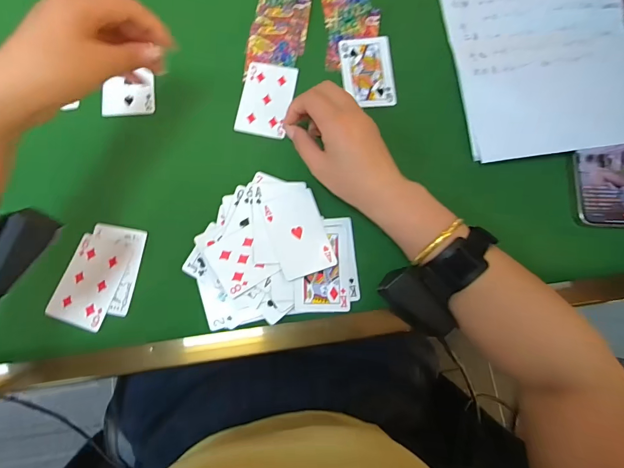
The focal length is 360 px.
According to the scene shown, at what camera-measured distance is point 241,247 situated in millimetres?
362

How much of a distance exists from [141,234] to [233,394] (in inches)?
7.99

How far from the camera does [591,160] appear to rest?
0.405 m

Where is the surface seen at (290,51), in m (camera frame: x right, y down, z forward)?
(-0.026, -0.215, 0.424)

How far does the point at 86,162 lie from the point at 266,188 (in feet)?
0.642

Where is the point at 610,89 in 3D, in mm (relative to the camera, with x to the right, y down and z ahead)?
(334, -162, 418)

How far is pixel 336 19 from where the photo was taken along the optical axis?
436 mm

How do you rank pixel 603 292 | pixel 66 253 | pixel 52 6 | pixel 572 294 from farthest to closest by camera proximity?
pixel 572 294 → pixel 603 292 → pixel 66 253 → pixel 52 6

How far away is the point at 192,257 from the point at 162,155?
0.435 ft

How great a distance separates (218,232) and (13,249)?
0.540 ft

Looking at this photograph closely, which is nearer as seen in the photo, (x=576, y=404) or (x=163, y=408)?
(x=576, y=404)

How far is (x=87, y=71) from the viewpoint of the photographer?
0.269 meters

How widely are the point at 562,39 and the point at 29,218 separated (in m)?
0.576

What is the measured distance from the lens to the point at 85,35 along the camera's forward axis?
0.259 metres

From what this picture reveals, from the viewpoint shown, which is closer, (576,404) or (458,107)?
(576,404)

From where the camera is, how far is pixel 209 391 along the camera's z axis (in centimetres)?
41.5

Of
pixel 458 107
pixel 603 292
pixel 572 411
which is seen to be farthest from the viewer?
pixel 603 292

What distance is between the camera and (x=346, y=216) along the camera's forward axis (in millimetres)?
388

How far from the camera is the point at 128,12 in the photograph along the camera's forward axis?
11.22 inches

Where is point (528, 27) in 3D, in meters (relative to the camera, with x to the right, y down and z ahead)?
(0.260, -0.249, 0.444)

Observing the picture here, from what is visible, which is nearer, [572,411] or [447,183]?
[572,411]

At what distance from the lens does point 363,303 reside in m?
0.367

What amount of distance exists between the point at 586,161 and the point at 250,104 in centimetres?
37.5
